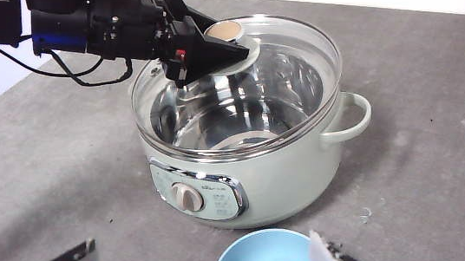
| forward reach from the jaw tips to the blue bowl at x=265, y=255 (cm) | 24.1 |
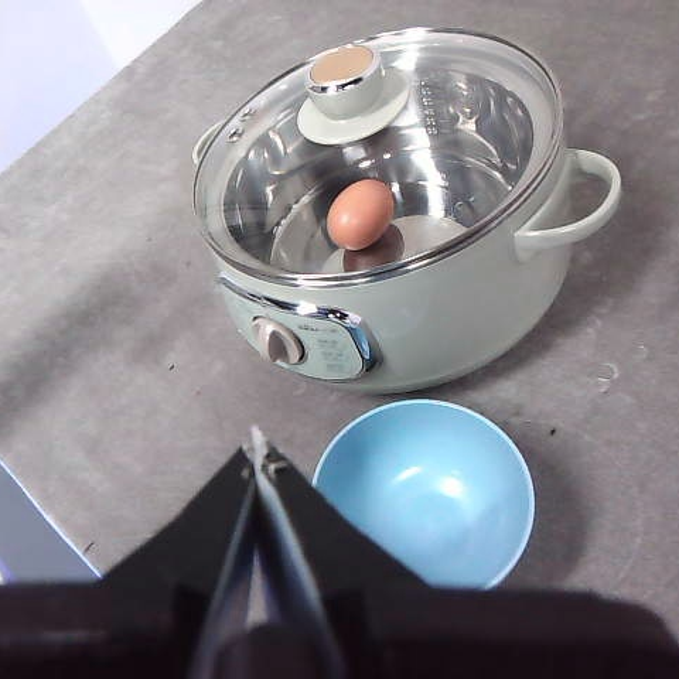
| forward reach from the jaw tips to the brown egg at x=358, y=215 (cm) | 34.0 |
